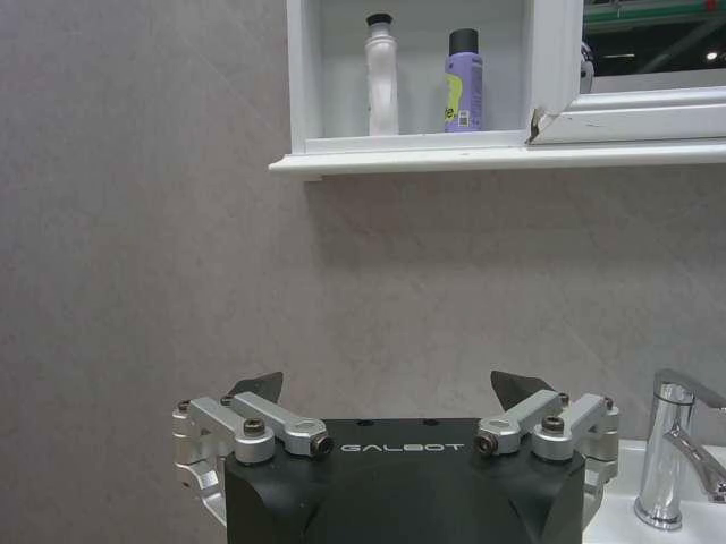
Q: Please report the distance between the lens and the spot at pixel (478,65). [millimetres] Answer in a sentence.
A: Seen from the camera, the spot at pixel (478,65) lies at a depth of 505 millimeters.
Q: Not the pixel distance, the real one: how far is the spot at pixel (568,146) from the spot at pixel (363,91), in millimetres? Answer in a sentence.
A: Measured point to point, the spot at pixel (568,146) and the spot at pixel (363,91) are 281 millimeters apart.
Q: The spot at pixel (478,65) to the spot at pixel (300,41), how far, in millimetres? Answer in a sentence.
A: The real-world distance between the spot at pixel (478,65) and the spot at pixel (300,41) is approximately 208 millimeters.
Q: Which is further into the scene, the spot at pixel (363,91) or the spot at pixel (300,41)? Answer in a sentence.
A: For the spot at pixel (363,91) versus the spot at pixel (300,41), the deeper object is the spot at pixel (363,91).
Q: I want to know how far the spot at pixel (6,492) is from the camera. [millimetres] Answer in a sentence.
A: The camera is separated from the spot at pixel (6,492) by 799 millimeters.
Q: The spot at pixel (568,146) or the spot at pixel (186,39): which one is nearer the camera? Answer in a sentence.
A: Measured from the camera, the closer of the spot at pixel (568,146) and the spot at pixel (186,39) is the spot at pixel (568,146).
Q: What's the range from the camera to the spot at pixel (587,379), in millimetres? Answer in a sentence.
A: The camera sees the spot at pixel (587,379) at a depth of 600 millimeters.
